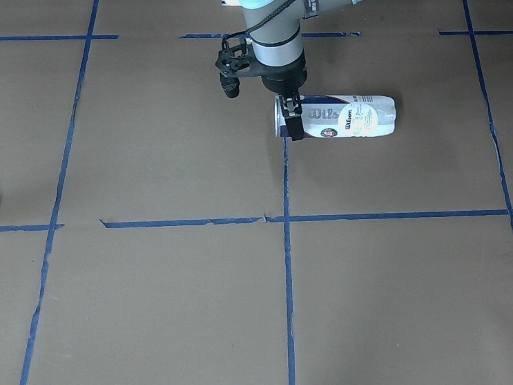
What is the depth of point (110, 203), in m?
0.832
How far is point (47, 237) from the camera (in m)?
0.803
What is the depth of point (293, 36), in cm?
67.1
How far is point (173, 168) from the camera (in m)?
0.863
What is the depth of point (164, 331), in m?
0.751
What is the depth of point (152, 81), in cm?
93.2
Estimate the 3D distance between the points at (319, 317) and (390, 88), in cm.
46.2
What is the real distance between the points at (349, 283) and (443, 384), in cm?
20.9
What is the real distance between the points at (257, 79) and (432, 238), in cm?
45.2
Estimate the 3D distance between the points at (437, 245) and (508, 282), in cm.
13.1
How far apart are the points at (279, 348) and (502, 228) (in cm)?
43.5
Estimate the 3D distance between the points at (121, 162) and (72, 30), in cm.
32.3
